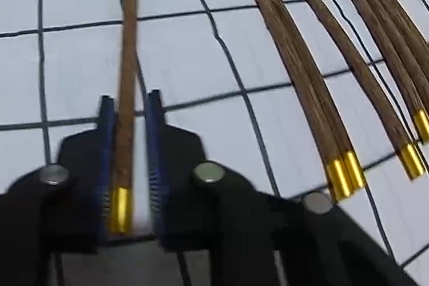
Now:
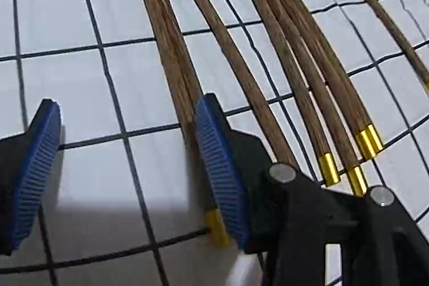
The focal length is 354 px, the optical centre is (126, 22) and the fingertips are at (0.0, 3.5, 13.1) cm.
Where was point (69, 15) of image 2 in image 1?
out of view
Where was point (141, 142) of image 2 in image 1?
[259, 99]
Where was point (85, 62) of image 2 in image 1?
[194, 26]
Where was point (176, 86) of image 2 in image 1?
[285, 48]
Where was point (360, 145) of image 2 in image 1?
out of view
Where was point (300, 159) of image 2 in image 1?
[399, 115]
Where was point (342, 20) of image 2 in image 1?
out of view
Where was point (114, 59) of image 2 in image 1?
[222, 23]
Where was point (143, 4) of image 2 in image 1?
out of view
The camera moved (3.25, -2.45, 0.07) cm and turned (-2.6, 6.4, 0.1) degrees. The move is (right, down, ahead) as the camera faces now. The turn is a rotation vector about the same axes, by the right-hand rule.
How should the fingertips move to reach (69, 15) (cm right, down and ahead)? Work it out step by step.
Same point in image 1: out of view, so can't triangulate
Depth by eye ≈ 18.0 cm
Right of the camera = (x - centre x) × depth / focal length = (69 - 126) × 18.0 / 354 = -2.9 cm
Down from the camera = (y - centre y) × depth / focal length = (15 - 22) × 18.0 / 354 = -0.4 cm
From the fingertips = (right, down, depth) - fingertips = (-2.9, -0.4, 18.0) - (0.0, 3.5, 13.1) = (-2.9, -3.9, 4.9) cm
Between the fingers? no
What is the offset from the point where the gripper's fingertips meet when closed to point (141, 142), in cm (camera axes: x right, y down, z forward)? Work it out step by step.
Same point in image 1: (259, 99)
Lens distortion: too large to triangulate
Depth by eye ≈ 14.0 cm
Right of the camera ≈ 0.6 cm
Down from the camera ≈ 5.0 cm
From the fingertips = (right, down, depth) - fingertips = (0.6, 5.0, 14.0) - (0.0, 3.5, 13.1) = (0.6, 1.5, 0.9) cm
Between the fingers? maybe
